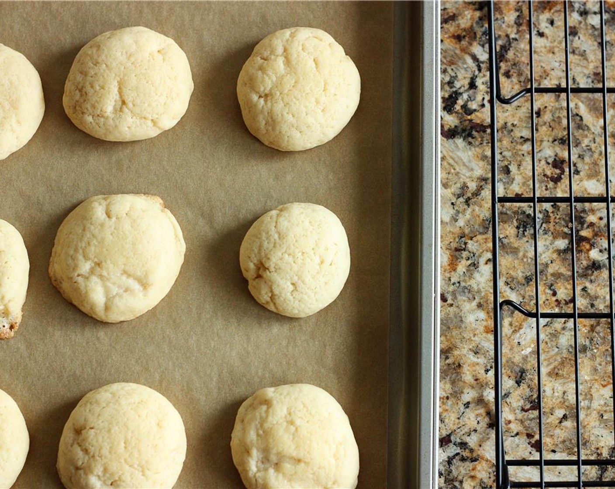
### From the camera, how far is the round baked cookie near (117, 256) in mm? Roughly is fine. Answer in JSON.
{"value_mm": 388}

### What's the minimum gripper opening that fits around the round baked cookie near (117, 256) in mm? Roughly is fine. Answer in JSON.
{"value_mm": 55}

